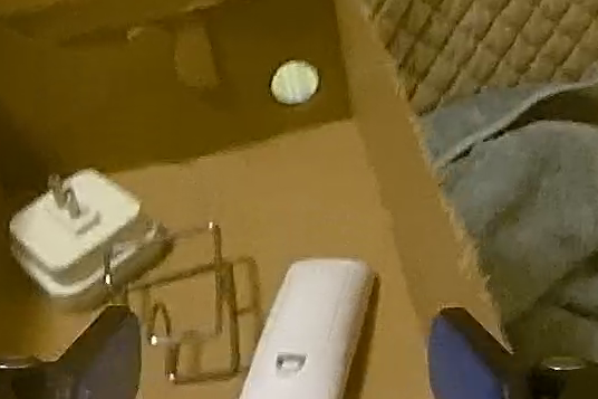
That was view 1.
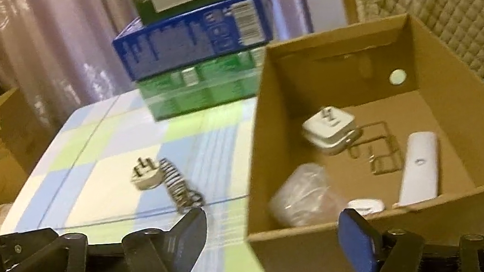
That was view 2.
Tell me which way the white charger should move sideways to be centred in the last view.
left
